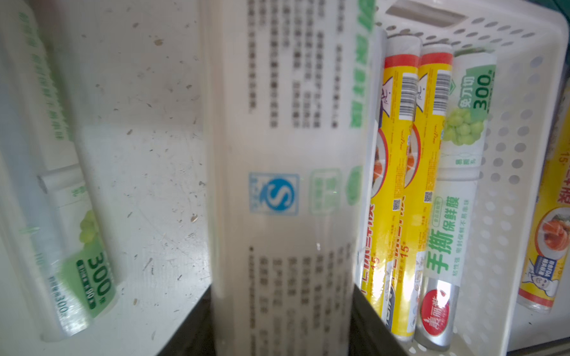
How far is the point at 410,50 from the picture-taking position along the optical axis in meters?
0.193

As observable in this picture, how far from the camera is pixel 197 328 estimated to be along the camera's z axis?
0.070 meters

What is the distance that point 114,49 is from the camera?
0.174 meters

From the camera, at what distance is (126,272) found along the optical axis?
202 millimetres

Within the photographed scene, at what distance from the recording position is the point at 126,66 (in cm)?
17.7

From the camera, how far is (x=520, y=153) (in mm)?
208

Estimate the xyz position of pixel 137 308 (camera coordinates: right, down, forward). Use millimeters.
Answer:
(-144, 119, 210)

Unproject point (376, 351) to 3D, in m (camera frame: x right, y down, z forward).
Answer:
(0.026, 0.047, 0.063)

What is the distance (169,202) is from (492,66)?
334 millimetres

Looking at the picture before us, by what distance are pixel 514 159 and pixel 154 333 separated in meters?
0.393

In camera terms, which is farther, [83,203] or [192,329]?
[83,203]

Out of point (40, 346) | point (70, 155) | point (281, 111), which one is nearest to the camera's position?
point (281, 111)

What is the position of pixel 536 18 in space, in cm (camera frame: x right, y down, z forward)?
(20.2, -12.0, 17.0)

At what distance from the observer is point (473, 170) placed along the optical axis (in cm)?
22.1

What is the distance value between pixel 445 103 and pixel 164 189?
28.3 centimetres

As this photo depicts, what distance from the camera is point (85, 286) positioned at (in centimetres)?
15.9

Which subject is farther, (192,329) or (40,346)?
(40,346)

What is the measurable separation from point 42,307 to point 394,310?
310mm

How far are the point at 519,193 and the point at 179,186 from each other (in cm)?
32.8

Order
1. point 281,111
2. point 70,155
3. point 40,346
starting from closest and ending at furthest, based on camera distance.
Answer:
point 281,111 → point 70,155 → point 40,346

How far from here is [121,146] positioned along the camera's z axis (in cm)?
18.5

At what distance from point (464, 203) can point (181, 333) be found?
27.1cm
